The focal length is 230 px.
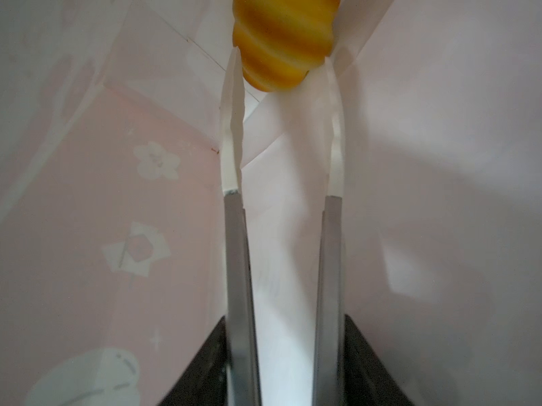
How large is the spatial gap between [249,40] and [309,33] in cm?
3.7

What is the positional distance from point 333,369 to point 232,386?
0.033m

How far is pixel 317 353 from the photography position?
3.19 inches

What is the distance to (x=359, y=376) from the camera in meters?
0.068

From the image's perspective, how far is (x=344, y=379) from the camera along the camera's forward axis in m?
0.081

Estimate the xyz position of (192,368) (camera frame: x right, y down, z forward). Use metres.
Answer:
(-0.022, 0.045, 0.068)

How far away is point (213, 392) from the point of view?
7.2 cm

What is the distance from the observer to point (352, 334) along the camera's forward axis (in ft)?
0.266

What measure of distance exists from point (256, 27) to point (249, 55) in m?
0.017

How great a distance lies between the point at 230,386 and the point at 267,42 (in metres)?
0.161

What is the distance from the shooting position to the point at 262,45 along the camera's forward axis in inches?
5.55

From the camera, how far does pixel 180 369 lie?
0.727 ft

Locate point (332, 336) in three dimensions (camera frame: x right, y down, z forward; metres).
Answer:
(0.022, 0.045, 0.082)

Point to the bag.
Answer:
[120, 210]

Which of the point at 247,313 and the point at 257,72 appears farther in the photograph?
the point at 257,72

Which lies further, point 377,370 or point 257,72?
point 257,72

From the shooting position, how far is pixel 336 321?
0.084m
